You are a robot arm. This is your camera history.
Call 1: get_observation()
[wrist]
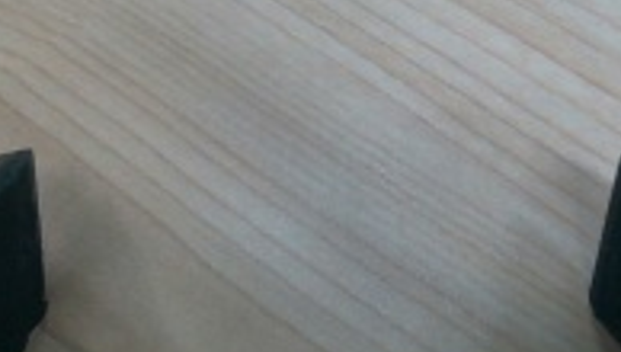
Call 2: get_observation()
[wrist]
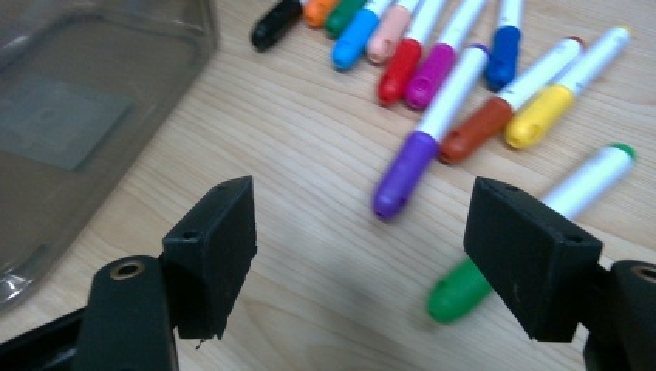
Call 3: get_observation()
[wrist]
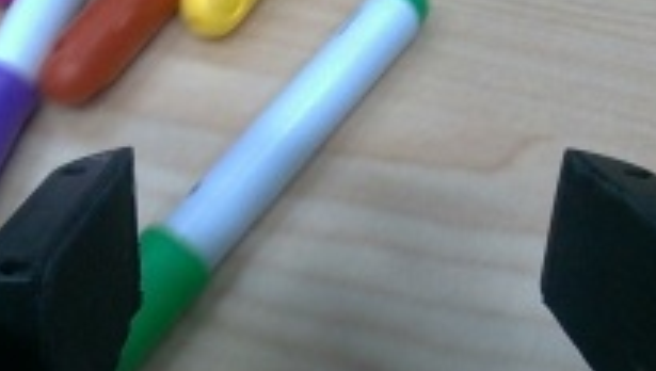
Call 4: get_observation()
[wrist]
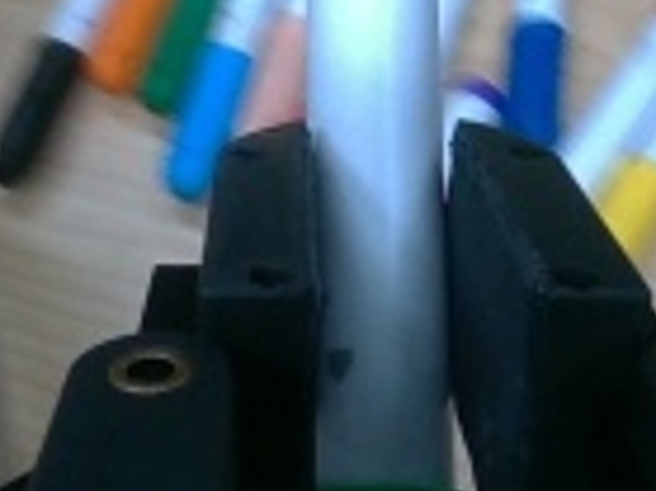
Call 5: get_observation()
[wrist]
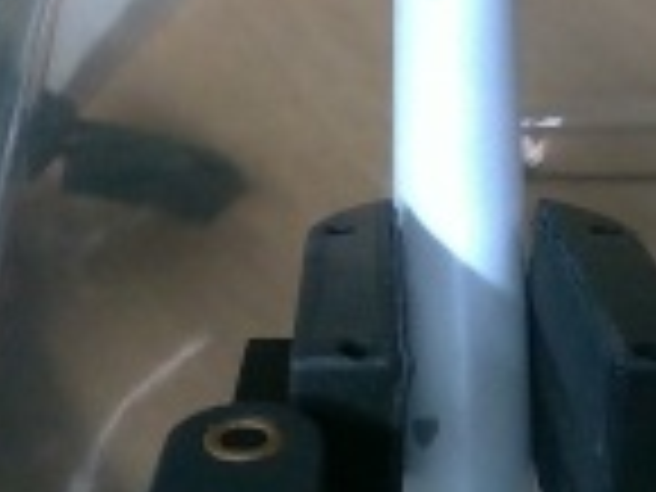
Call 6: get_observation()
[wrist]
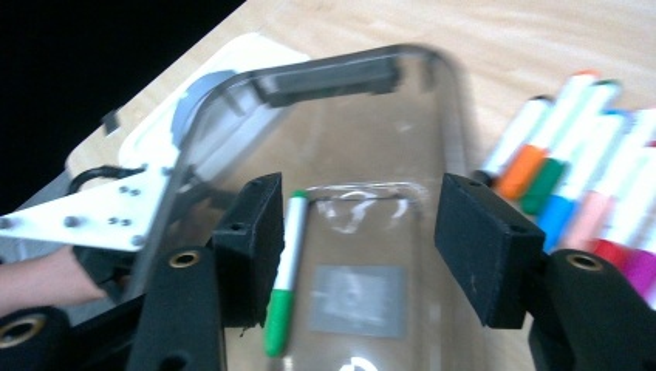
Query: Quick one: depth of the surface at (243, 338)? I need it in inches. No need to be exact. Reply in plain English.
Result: About 11in from the camera.
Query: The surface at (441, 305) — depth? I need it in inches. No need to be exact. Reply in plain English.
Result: The depth is 9in.
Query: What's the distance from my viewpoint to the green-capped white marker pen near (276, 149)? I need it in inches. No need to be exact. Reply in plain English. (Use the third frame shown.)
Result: 6in from the camera.
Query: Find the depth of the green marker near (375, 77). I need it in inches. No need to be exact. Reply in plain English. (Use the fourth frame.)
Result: 4in from the camera.
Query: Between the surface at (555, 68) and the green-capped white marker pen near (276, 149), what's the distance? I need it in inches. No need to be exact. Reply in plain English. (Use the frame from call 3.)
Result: Best guess: 3in.
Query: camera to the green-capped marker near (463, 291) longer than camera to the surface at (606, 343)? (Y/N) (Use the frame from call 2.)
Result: Y
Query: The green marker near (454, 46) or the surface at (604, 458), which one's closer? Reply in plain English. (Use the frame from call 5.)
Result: The surface at (604, 458) is nearer.
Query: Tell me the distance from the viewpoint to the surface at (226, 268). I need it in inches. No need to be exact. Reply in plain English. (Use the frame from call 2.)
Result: About 3in.
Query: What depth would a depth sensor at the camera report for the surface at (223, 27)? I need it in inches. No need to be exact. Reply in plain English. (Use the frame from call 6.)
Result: Somewhere near 20in.
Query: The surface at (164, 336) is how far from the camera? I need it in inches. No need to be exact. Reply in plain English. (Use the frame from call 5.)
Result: 10in or so.
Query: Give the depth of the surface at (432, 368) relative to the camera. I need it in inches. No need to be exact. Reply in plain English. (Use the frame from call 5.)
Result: The surface at (432, 368) sits about 4in away.
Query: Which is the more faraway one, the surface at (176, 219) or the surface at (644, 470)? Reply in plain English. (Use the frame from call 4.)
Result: The surface at (176, 219).
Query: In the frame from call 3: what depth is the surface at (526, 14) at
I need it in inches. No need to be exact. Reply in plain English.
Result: Roughly 7in from the viewpoint.
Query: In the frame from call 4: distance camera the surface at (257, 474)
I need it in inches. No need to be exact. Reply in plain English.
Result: I'd say 3in.
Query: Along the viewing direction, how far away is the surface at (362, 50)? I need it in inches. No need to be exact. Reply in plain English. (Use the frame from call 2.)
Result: The surface at (362, 50) sits about 8in away.
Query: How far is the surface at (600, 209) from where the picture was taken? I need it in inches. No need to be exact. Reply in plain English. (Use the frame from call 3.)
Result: About 4in from the camera.
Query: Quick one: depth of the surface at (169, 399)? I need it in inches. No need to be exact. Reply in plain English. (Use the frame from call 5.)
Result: It's about 10in away.
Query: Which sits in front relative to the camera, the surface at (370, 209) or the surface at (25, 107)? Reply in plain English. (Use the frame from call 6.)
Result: The surface at (370, 209) is closer to the camera.
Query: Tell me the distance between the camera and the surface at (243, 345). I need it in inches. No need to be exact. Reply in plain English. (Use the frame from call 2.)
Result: Approximately 5in.
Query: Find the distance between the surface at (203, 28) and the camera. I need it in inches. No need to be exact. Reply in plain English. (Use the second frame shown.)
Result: It's about 9in away.
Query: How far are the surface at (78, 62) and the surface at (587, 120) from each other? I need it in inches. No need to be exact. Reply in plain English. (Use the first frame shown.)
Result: It comes to 3in.
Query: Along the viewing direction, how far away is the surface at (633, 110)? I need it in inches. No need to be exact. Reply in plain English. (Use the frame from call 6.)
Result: 10in, roughly.
